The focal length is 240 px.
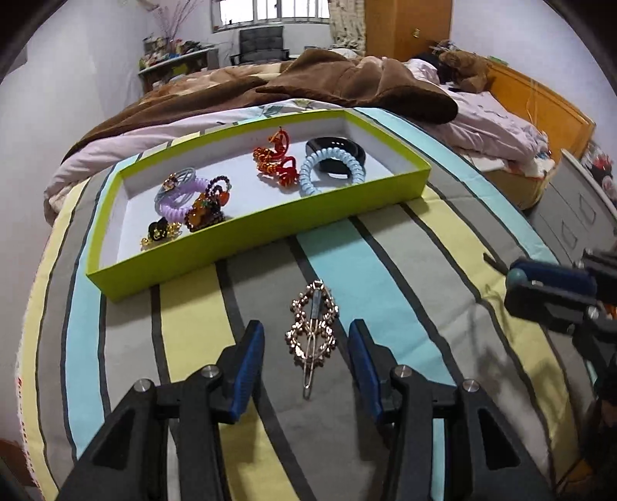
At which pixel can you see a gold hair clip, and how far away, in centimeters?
[312, 333], 12.4 centimeters

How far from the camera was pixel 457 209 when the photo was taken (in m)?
0.190

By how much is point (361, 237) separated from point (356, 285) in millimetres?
40

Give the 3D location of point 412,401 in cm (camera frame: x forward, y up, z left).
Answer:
(6.1, -4.3, -3.4)

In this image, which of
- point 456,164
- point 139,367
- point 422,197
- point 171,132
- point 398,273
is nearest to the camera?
point 139,367

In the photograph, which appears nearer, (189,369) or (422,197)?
(189,369)

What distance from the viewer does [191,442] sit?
0.045 meters

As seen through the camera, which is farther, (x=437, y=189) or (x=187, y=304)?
(x=437, y=189)

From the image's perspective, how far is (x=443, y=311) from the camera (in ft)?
0.427

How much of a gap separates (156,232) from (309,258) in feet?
0.380

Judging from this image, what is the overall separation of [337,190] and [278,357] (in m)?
0.107

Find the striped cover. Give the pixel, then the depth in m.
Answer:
(386, 247), 0.161 m

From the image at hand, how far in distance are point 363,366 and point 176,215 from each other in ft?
0.561

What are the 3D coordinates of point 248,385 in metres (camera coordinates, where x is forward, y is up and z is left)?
(0.083, -0.047, 0.022)

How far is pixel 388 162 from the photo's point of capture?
0.220 meters

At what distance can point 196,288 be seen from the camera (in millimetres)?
141

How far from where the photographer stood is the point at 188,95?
505mm

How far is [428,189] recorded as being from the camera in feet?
0.672

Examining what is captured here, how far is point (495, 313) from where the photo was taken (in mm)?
126

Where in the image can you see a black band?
[331, 165]
